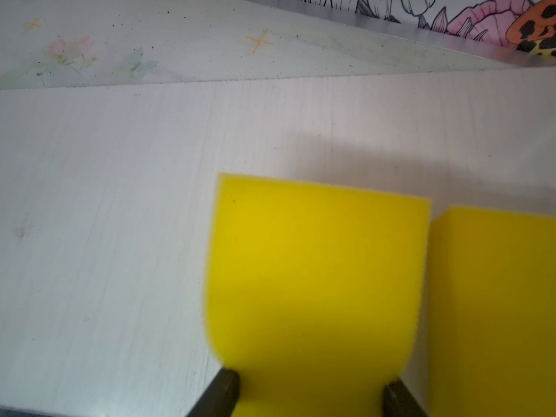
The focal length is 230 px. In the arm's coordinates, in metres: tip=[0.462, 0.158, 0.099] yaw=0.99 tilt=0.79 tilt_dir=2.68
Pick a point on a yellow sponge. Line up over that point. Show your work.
Yellow sponge: at (538, 283)
Spot straight below the gripper: (303, 354)
Gap right in the picture ≈ 0.093 m
Gap up in the picture ≈ 0.025 m
Picture right, in the arm's axes = (cos(yaw), sin(yaw)) = (cos(0.99), sin(0.99)) = (0.549, 0.836)
Picture up, in the arm's axes = (-sin(yaw), cos(yaw)) = (-0.836, 0.549)
Move = gap right * picture right + gap up * picture up = 0.093 * (0.549, 0.836) + 0.025 * (-0.836, 0.549) = (0.030, 0.091) m
Target = tip + move = (0.462, 0.158) + (0.030, 0.091) = (0.492, 0.249) m
Distance to move = sqrt(0.030^2 + 0.091^2) = 0.096 m
Lined up before the move (within 0.02 m)? 0.096 >= 0.02, so no
